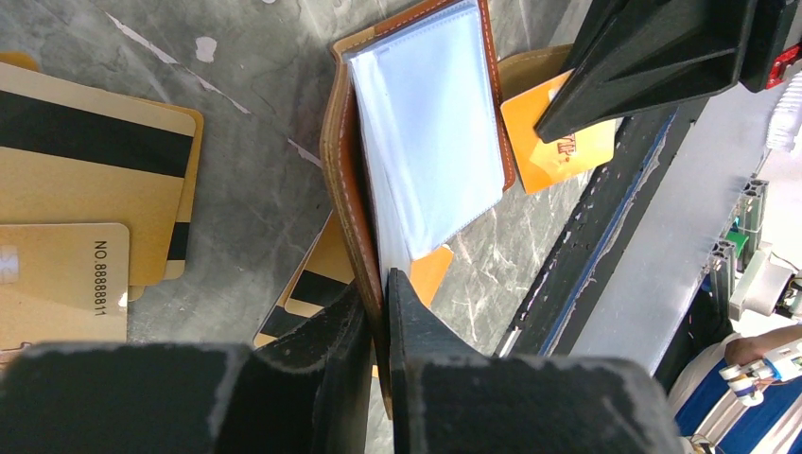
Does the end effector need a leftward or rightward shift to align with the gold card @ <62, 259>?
left
